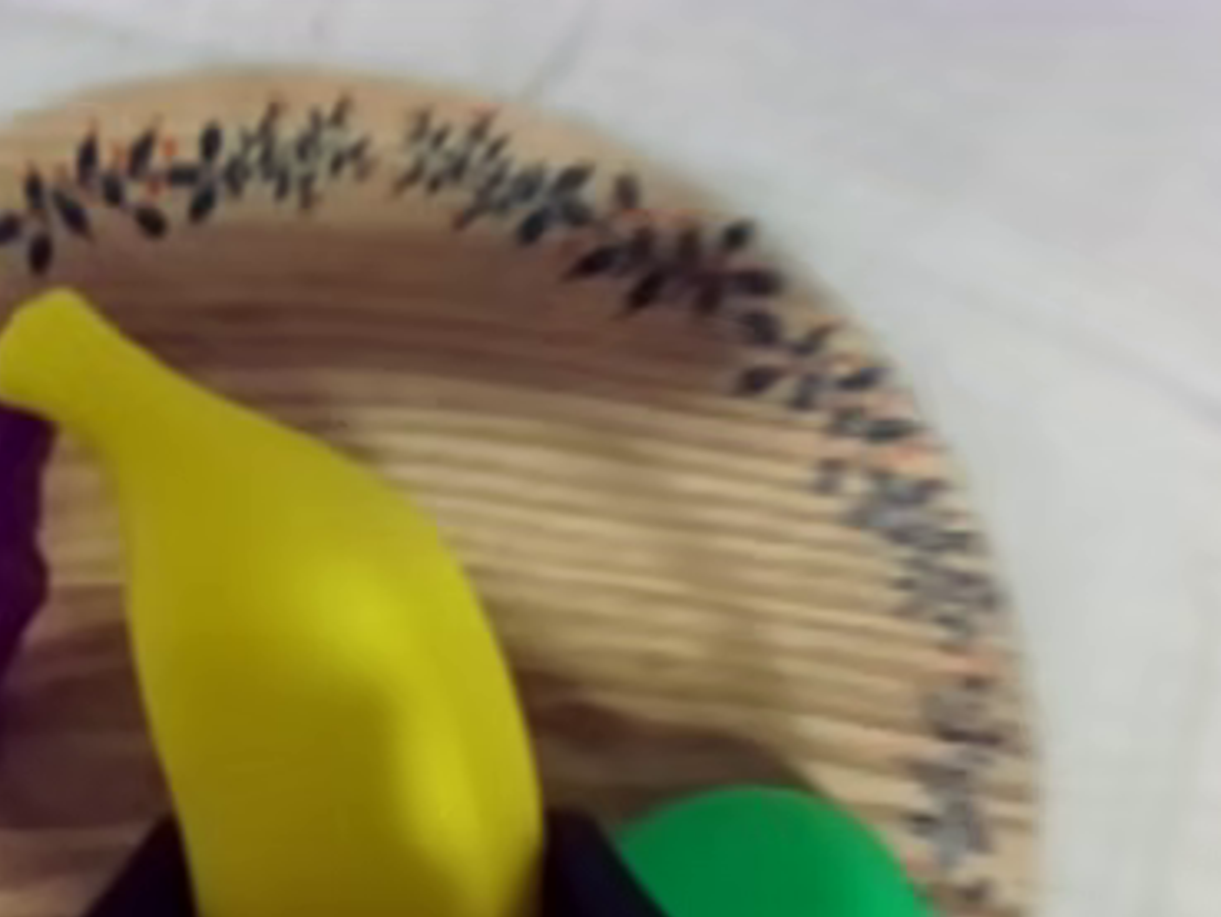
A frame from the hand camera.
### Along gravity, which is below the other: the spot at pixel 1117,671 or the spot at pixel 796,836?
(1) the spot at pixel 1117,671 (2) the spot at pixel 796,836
(1)

